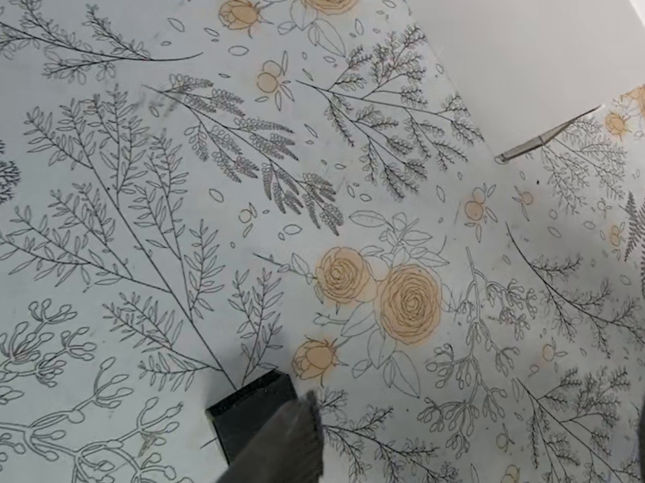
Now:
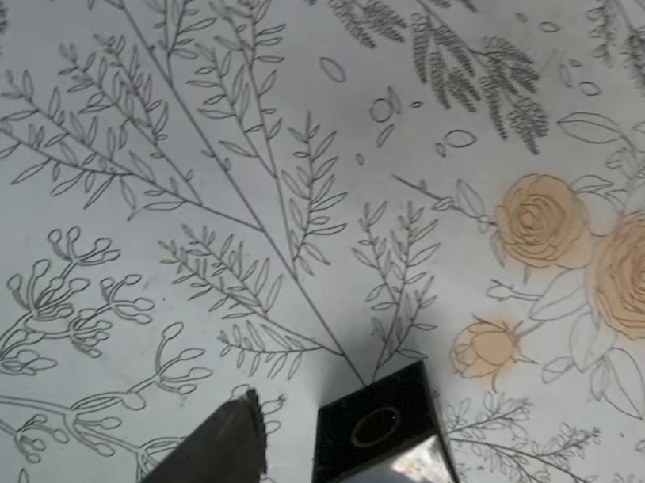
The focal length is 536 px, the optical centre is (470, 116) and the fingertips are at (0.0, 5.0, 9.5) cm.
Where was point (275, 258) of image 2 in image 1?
[178, 309]
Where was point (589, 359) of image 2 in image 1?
[381, 359]
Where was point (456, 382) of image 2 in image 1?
[296, 382]
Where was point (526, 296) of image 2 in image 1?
[338, 321]
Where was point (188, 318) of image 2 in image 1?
[118, 354]
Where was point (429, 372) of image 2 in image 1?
[279, 377]
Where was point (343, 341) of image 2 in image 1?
[222, 361]
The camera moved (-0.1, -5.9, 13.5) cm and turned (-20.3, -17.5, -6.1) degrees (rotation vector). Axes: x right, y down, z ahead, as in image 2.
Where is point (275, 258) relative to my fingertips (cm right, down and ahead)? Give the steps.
Match in image 1: (178, 309)
Lens distortion: small
Corrected for the turn = (178, 309) rotated by (20.3, 17.5, 6.1) degrees = (368, 82)
Shift in y = 82 - 258 = -176 px
Pixels from centre = 82 - 116 = -34 px
Depth = (focal length * move down - pixels from centre * move ahead) / shift = (536 * (-5.9) - (-34) * 13.5) / (-176) = (-3162.4 - (-459)) / (-176) = -2703.4 / (-176) = 15.4 cm
Right of the camera ≈ -5.6 cm
Down from the camera ≈ 3.8 cm
From the fingertips = (right, down, depth) - fingertips = (-5.6, 3.8, 15.4) - (0.0, 5.0, 9.5) = (-5.6, -1.2, 5.9) cm
Between the fingers? no
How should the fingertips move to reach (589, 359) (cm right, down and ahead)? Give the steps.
Match in image 1: (381, 359)
Lens distortion: small
Corrected for the turn = (381, 359) rotated by (20.3, 17.5, 6.1) degrees = (535, 151)
Shift in y = 151 - 359 = -208 px
Pixels from centre = 151 - 116 = 35 px
Depth = (focal length * move down - pixels from centre * move ahead) / shift = (536 * (-5.9) - 35 * 13.5) / (-208) = (-3162.4 - 472.5) / (-208) = -3634.9 / (-208) = 17.5 cm
Right of the camera ≈ 3.9 cm
Down from the camera ≈ 7.4 cm
From the fingertips = (right, down, depth) - fingertips = (3.9, 7.4, 17.5) - (0.0, 5.0, 9.5) = (3.9, 2.4, 8.0) cm
Between the fingers? no
